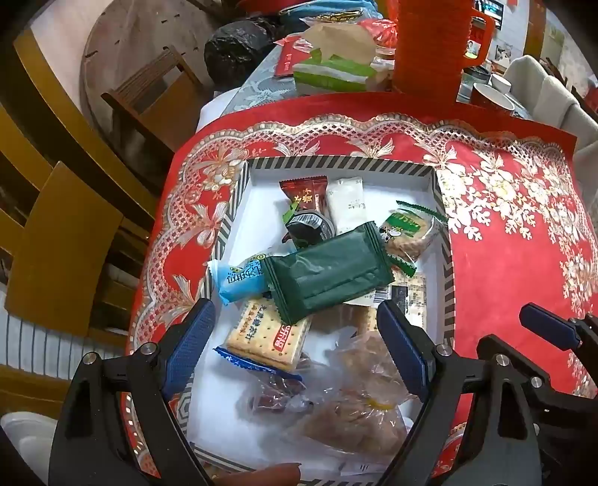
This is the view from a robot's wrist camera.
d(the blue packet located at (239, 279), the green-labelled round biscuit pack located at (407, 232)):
152 millimeters.
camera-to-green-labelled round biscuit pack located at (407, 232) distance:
194 millimeters.
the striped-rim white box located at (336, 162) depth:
250 millimeters.
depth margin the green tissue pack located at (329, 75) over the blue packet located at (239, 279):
137 millimeters.
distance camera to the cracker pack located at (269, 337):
164 millimeters.
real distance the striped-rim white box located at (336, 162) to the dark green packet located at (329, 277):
146 millimeters.
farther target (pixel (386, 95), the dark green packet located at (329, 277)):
Pixel (386, 95).
